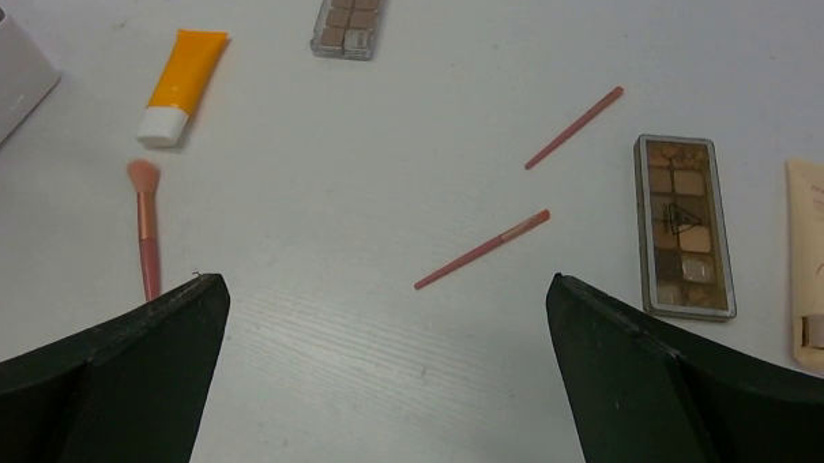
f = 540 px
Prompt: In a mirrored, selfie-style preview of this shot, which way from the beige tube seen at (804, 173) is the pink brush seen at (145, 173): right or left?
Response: right

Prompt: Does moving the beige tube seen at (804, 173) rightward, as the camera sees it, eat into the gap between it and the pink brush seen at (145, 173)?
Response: no

